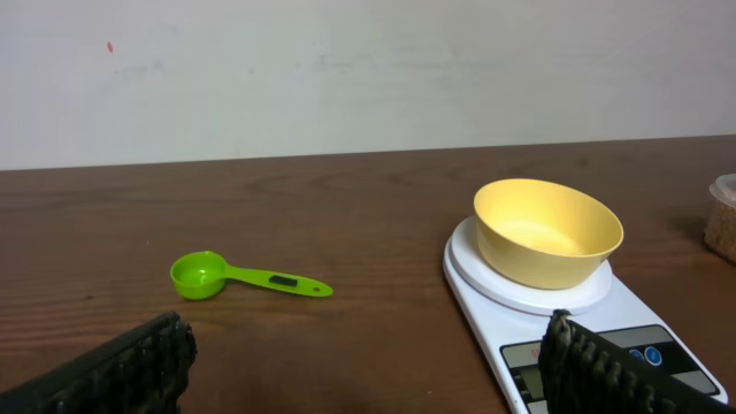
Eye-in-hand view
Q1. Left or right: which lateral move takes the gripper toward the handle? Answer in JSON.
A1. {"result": "left"}

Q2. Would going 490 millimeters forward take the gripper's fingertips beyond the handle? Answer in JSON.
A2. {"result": true}

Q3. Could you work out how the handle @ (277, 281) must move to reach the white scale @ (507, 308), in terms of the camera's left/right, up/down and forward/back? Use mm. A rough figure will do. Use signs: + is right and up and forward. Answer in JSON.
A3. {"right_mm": 192, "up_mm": -15, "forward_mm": -35}

